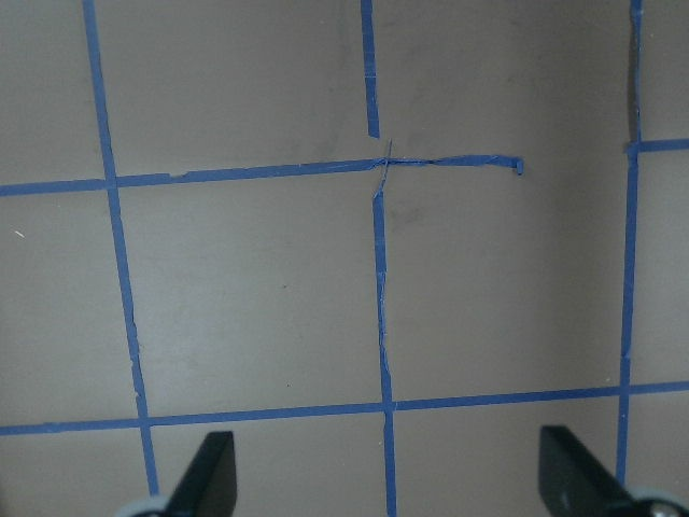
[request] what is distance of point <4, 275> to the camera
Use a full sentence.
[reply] Measured from the camera, point <4, 275> is 480 mm away.
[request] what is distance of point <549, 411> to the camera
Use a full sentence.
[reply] Measured from the camera, point <549, 411> is 510 mm away.
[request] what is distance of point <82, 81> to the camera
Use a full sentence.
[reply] Measured from the camera, point <82, 81> is 450 mm away.
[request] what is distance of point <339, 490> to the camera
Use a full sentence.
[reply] Measured from the camera, point <339, 490> is 523 mm away.
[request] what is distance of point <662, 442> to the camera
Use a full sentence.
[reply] Measured from the camera, point <662, 442> is 517 mm away.
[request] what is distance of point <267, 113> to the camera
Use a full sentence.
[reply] Measured from the camera, point <267, 113> is 457 mm away.
